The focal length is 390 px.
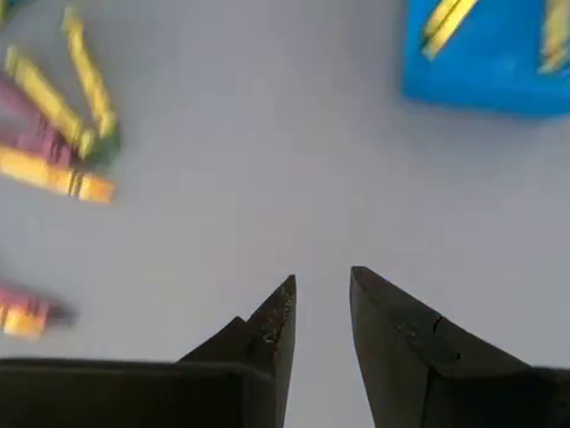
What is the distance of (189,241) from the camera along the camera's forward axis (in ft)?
0.69

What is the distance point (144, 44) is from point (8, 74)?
0.08 m

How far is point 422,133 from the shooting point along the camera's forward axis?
0.22 meters

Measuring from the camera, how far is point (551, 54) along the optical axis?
8.78 inches

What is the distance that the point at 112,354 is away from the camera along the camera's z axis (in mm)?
201

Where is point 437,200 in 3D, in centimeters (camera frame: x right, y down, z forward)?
(8.5, -0.8, 21.6)

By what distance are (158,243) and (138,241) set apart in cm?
1.1

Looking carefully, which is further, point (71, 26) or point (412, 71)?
point (71, 26)

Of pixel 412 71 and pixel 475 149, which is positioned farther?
pixel 475 149

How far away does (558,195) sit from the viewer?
218 mm

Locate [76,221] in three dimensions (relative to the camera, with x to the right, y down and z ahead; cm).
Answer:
(-11.7, 0.4, 21.2)

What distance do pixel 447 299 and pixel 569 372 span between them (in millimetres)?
186

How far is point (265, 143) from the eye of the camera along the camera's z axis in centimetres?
22.0

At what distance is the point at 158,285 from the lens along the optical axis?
0.21m

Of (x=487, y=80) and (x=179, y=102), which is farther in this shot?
(x=179, y=102)

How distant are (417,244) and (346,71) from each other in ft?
0.35

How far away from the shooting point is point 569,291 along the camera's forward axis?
0.687 ft

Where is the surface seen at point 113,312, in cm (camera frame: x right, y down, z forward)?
(-9.3, 5.3, 20.4)

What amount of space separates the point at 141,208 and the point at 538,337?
0.742 feet

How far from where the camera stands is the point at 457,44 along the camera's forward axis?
0.23m

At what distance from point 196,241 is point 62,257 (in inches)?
2.94
